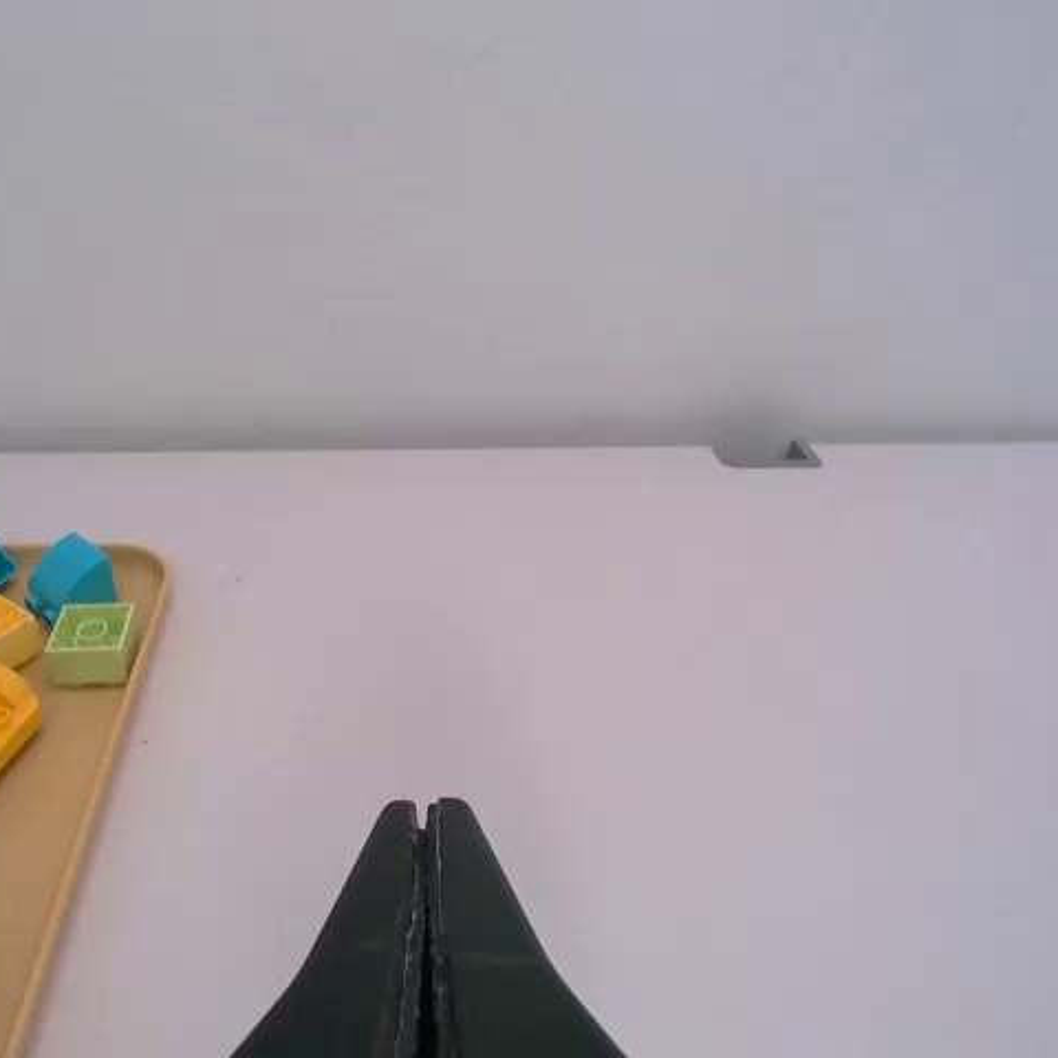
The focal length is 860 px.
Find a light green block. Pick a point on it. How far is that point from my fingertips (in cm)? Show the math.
Where the fingertips would meet: pixel (418, 849), depth ≈ 9.5 cm
Light green block: pixel (93, 644), depth ≈ 37.2 cm
Forward = object depth - fingertip depth = 37.2 - 9.5 = 27.7 cm
Right of the fingertips ≈ -13.9 cm
Down from the fingertips ≈ 1.2 cm
Distance = sqrt(forward^2 + right^2 + down^2) = sqrt(27.7^2 + (-13.9)^2 + 1.2^2) = 31.0 cm
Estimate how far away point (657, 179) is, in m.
0.508
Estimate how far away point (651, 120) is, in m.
0.490
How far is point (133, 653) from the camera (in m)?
0.384
